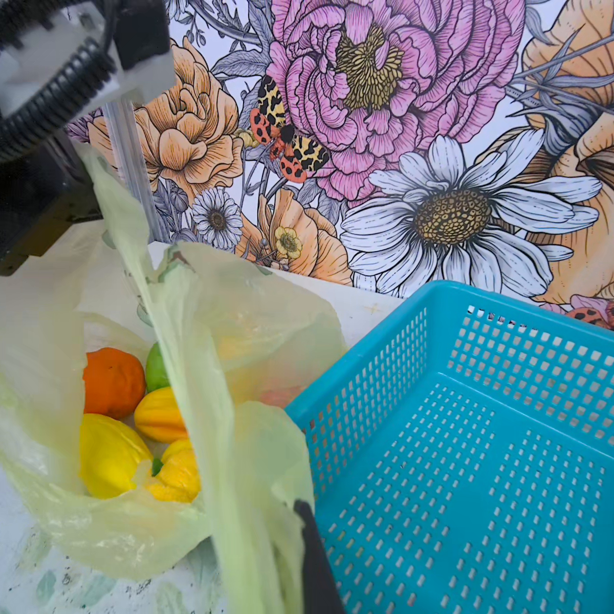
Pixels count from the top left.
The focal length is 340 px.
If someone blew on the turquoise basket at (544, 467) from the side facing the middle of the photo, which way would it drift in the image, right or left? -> Right.
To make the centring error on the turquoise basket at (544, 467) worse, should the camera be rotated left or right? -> Left.
